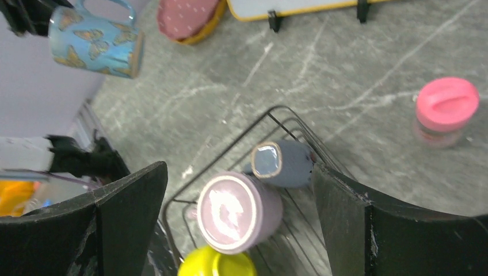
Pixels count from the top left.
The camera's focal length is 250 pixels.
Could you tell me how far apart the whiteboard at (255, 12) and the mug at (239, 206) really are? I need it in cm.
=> Going straight from the whiteboard at (255, 12) to the mug at (239, 206) covers 35.9cm.
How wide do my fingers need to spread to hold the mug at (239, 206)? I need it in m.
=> The mug at (239, 206) is approximately 0.109m in width.
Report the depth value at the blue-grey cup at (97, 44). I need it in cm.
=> The blue-grey cup at (97, 44) is at a depth of 36.5cm.
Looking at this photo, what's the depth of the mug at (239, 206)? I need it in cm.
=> The mug at (239, 206) is at a depth of 30.9cm.
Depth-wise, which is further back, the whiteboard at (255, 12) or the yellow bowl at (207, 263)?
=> Measured from the camera, the farther of the whiteboard at (255, 12) and the yellow bowl at (207, 263) is the whiteboard.
